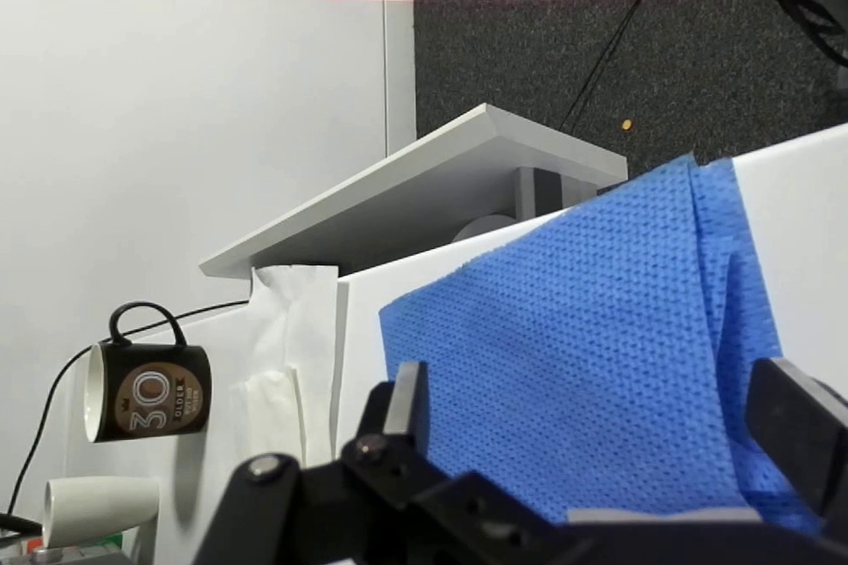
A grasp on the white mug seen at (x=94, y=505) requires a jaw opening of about 6.4 cm.
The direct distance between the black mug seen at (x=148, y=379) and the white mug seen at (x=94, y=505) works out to 20.5 cm.
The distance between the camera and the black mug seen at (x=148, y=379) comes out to 52.0 cm.
